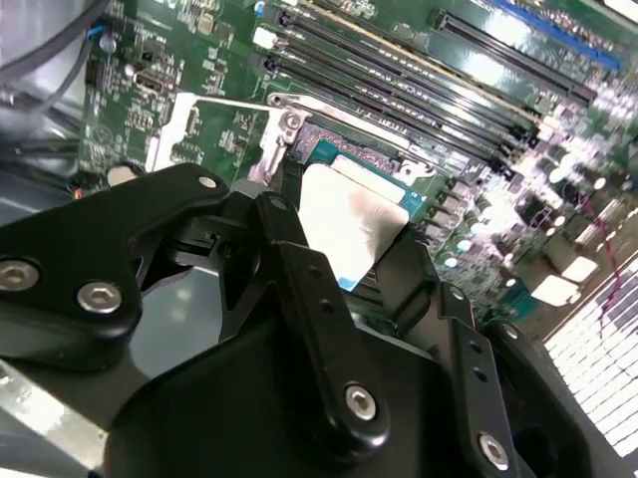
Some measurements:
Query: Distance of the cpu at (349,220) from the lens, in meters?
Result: 0.146 meters
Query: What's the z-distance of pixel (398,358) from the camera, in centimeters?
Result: 8.6 centimeters
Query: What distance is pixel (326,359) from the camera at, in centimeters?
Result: 6.5 centimeters
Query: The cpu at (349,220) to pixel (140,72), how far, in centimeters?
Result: 13.9 centimeters
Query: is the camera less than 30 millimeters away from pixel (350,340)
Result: no
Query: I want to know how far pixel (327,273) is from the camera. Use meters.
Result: 0.087 meters
